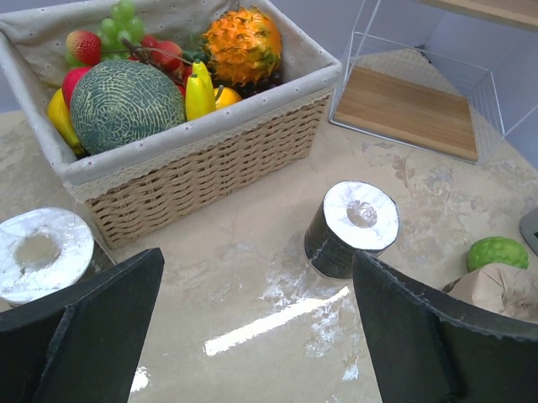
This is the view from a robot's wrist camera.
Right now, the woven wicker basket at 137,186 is 25.8 centimetres from the gripper tips.
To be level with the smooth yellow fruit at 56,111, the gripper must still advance 28.3 centimetres.
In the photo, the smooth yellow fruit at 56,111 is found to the left of the gripper.
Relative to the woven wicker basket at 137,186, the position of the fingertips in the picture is lower.
